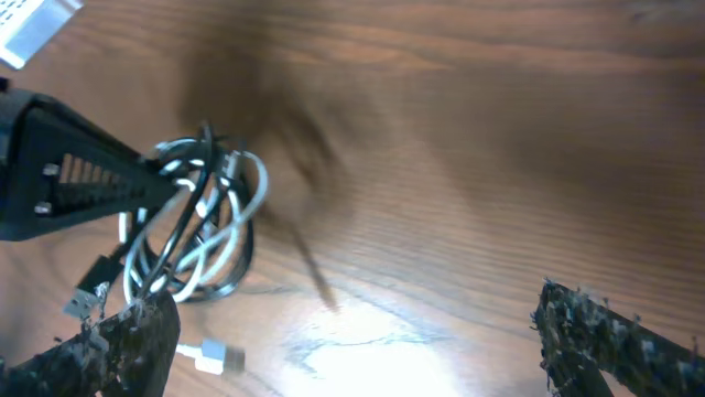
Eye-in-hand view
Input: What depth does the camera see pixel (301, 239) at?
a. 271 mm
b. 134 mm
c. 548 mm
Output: a
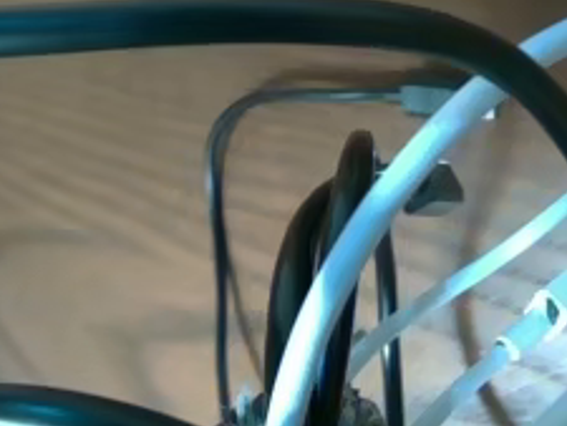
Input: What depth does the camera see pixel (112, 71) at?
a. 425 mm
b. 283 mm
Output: b
